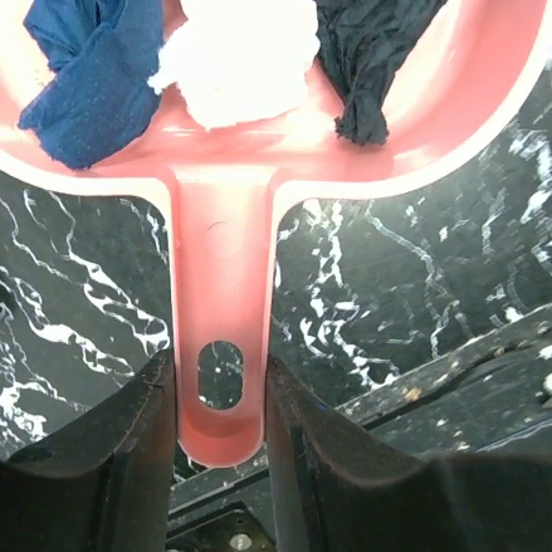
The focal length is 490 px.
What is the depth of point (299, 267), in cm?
35.2
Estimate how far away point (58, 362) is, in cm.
39.4
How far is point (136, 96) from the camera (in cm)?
11.3
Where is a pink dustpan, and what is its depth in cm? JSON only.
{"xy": [224, 187], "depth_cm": 10.8}
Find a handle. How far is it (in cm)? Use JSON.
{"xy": [224, 231], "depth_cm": 11.3}
